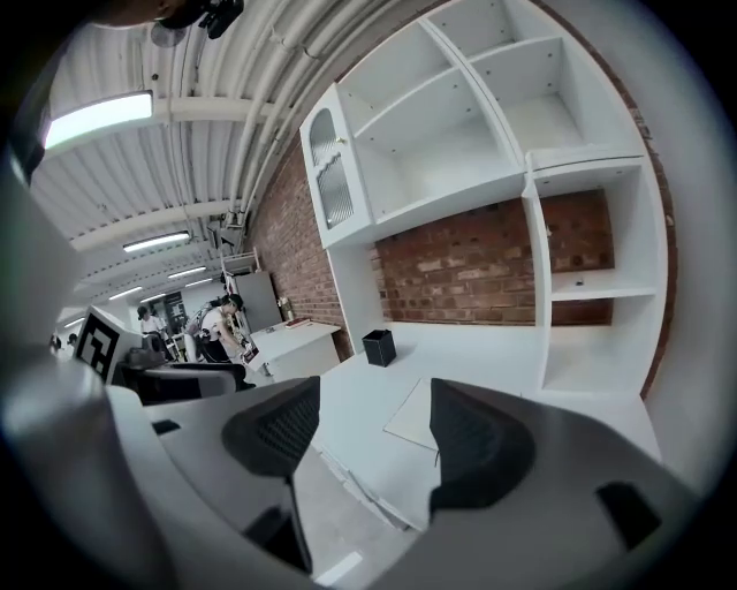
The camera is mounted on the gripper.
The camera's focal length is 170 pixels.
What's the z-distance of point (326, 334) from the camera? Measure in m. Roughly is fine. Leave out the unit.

1.34

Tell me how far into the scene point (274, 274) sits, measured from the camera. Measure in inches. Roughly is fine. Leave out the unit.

96

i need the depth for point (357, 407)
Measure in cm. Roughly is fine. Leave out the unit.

47

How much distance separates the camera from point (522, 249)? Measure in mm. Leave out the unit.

490

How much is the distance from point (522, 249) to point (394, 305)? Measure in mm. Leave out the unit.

670

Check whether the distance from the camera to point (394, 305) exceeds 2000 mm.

no

